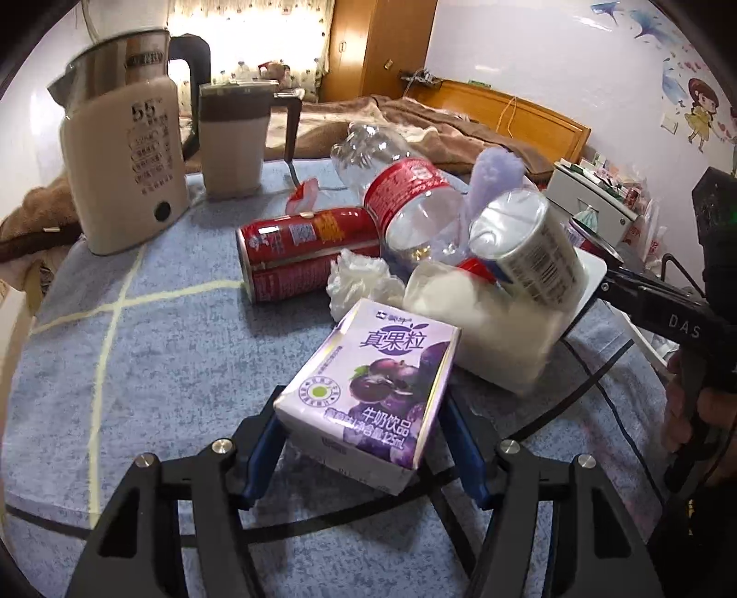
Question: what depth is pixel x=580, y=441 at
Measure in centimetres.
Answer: Pixel x=580, y=441 sits about 13.0cm away.

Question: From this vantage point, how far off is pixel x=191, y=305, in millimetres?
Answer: I'd say 162mm.

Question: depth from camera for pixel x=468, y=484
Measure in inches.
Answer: That's 2.9in.

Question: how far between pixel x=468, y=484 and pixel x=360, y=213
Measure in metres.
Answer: Just about 0.160m.

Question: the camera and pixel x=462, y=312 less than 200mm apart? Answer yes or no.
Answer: Yes

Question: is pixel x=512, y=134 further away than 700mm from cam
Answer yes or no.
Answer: Yes

